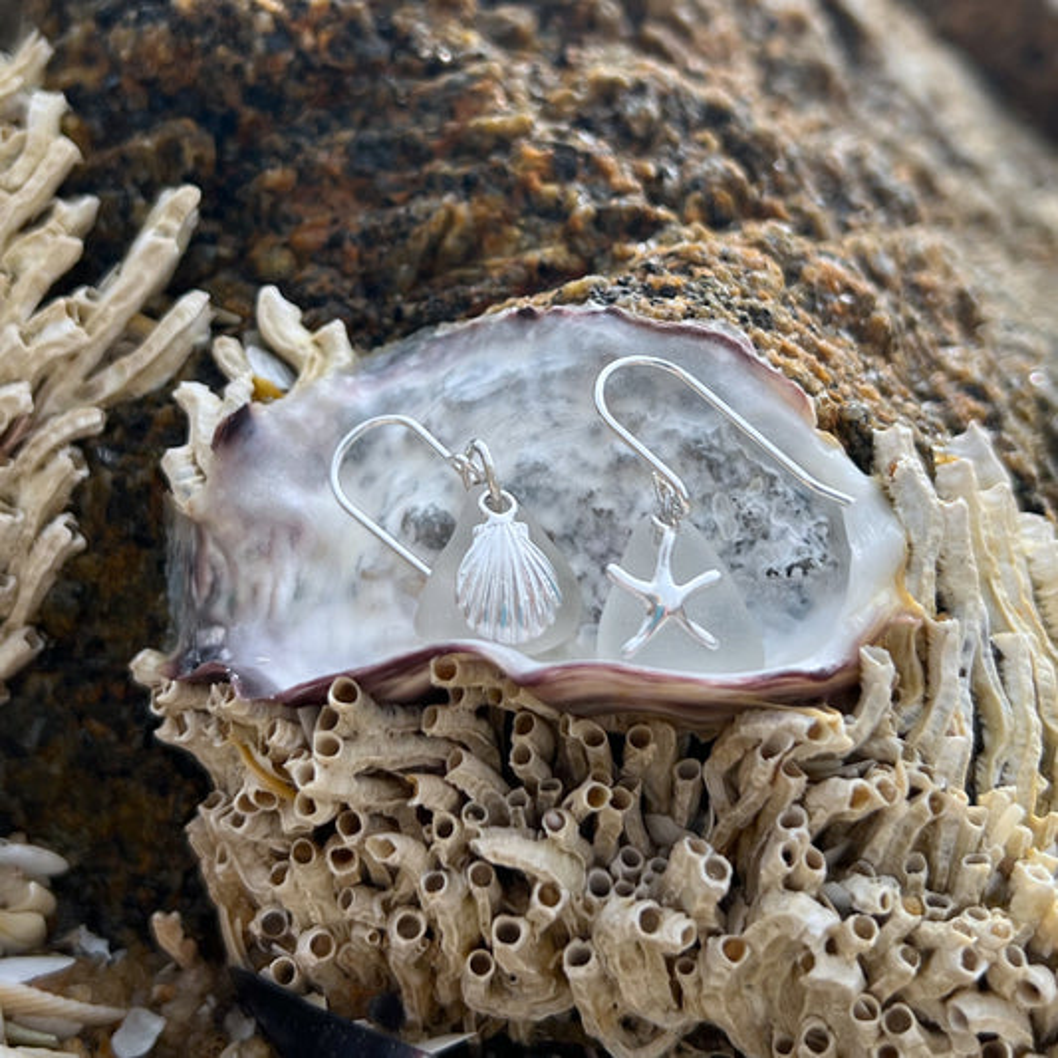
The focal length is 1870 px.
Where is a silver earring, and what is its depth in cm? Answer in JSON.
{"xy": [679, 554], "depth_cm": 18.4}
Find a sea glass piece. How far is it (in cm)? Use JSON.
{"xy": [499, 582], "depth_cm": 18.2}
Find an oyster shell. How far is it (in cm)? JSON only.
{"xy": [566, 481], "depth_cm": 19.7}
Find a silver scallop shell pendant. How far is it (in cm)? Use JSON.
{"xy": [507, 578], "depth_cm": 18.2}
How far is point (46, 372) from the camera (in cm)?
21.1
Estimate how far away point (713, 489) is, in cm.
19.3
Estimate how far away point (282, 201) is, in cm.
22.8
